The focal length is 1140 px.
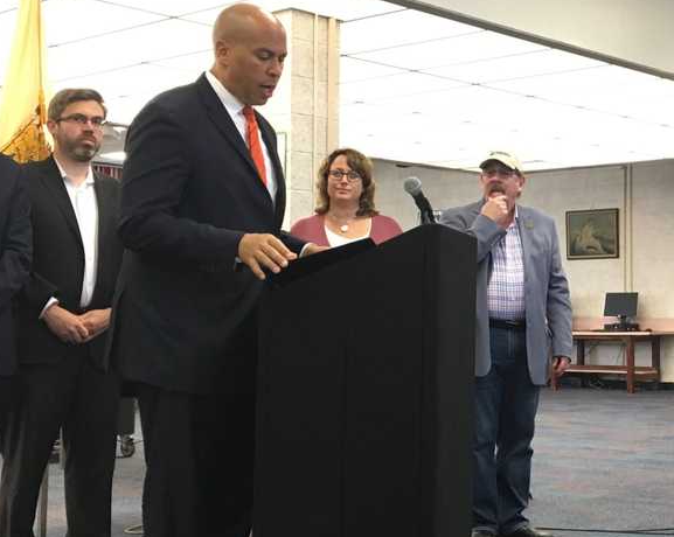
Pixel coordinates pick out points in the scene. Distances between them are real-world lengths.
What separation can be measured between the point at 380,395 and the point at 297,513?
0.32 meters

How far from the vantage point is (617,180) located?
1507 cm

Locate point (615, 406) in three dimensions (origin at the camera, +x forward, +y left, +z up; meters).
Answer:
(11.82, -2.88, -1.44)

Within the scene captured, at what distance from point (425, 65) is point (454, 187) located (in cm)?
787

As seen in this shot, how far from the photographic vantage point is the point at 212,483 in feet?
7.60

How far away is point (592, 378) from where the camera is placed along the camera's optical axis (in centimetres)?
1489

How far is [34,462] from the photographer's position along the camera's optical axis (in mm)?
3419

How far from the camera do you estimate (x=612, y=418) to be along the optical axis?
1042 centimetres

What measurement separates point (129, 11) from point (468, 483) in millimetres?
5624

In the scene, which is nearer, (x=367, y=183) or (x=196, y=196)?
(x=196, y=196)

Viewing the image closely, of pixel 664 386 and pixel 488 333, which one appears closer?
pixel 488 333

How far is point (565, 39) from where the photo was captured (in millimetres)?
7516

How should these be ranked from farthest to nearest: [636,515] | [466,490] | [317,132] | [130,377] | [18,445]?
[317,132] > [636,515] > [18,445] > [130,377] > [466,490]

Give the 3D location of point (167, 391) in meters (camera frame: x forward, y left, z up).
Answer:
(2.26, 0.34, -0.25)

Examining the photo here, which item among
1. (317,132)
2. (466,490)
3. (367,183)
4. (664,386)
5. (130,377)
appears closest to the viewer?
(466,490)

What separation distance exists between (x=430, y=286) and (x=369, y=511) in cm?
41

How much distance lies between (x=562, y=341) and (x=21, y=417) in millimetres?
2184

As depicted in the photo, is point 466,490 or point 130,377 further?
point 130,377

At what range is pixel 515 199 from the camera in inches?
174

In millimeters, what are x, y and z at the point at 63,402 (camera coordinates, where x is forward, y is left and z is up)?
(3455, 835, -409)

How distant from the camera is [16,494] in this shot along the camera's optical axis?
337 cm

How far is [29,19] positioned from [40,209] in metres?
0.99

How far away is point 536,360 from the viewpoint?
14.4ft
